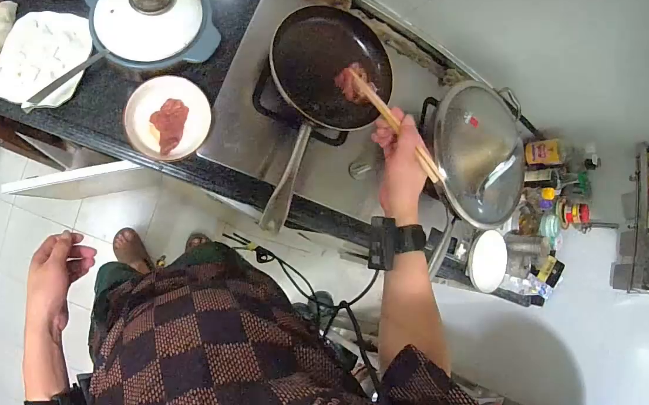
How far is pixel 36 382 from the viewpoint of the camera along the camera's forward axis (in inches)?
11.12

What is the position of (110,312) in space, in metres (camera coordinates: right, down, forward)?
(-0.313, 0.166, 0.449)

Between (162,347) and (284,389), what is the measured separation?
0.128 m

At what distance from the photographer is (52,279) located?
339 millimetres

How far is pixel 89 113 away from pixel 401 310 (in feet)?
2.045

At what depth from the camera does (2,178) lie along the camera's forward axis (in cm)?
98.4

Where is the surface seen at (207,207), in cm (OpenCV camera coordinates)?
(-45.2, 1.8, 134.2)

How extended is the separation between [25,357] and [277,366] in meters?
0.312

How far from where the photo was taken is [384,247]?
470mm

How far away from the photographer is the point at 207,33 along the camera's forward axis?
55.9cm

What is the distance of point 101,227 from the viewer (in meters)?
1.171

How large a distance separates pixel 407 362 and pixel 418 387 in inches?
1.71

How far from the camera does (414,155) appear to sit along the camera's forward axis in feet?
1.672

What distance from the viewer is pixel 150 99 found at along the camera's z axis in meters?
0.574

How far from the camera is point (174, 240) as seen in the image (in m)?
1.342

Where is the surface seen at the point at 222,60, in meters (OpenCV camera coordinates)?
(-0.197, -0.288, 0.662)
